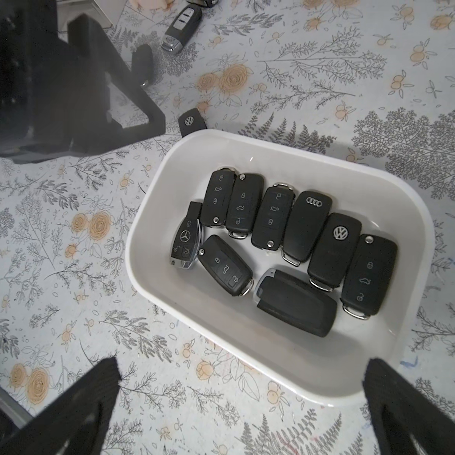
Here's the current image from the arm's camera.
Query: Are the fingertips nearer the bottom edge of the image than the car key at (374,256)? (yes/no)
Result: Yes.
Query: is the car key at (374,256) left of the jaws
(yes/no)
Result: no
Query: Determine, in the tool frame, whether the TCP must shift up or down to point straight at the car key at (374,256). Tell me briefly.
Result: The gripper should go down.
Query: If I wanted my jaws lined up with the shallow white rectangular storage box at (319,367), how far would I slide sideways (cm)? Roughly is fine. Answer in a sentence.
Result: Centering the tool tip on the shallow white rectangular storage box at (319,367) calls for a sideways translation of 7 cm to the right.
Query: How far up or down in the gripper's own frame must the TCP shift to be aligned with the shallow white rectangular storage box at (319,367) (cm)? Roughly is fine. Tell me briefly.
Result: Go 11 cm down.
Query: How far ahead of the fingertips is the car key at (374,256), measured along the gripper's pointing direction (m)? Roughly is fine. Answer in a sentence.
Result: In the gripper's forward direction, the gap from the tips to the car key at (374,256) measures 0.13 m.
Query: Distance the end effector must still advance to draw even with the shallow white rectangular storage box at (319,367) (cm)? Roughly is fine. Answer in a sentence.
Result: In the pointing direction, the distance still to close between the jaws and the shallow white rectangular storage box at (319,367) is 8 cm.
